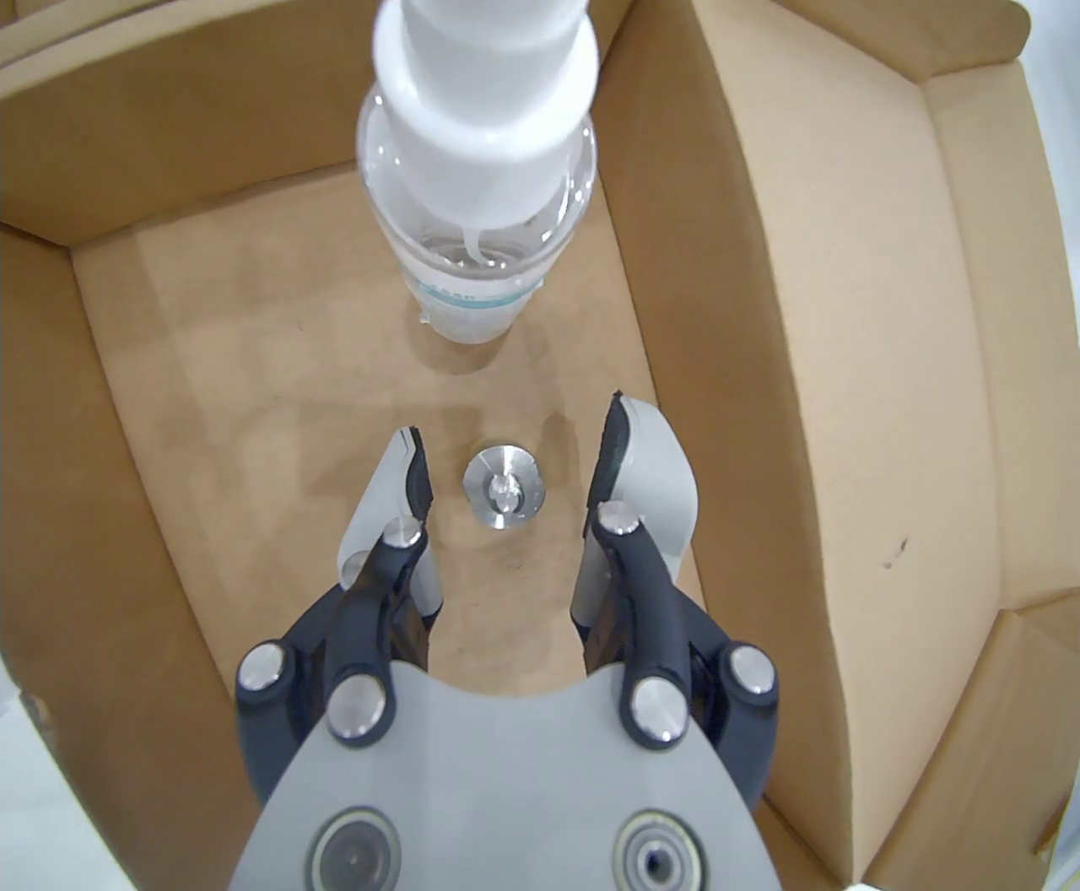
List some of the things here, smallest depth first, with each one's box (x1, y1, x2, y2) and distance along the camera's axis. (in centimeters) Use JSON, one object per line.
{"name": "round silver metal part", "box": [308, 808, 401, 891], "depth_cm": 4.3}
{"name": "clear plastic pump bottle", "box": [357, 0, 598, 343], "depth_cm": 4.6}
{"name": "round silver metal part", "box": [629, 677, 689, 742], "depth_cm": 5.5}
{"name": "round silver metal part", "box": [326, 673, 386, 740], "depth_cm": 5.6}
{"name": "round silver metal part", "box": [237, 642, 285, 693], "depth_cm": 6.7}
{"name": "round silver metal part", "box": [730, 645, 776, 694], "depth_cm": 6.8}
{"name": "round silver metal part", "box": [382, 516, 422, 549], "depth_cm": 8.8}
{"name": "round silver metal part", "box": [597, 500, 640, 536], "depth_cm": 8.9}
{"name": "brown cardboard box", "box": [0, 0, 1080, 891], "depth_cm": 11.5}
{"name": "round silver metal part", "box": [462, 444, 546, 530], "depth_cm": 15.8}

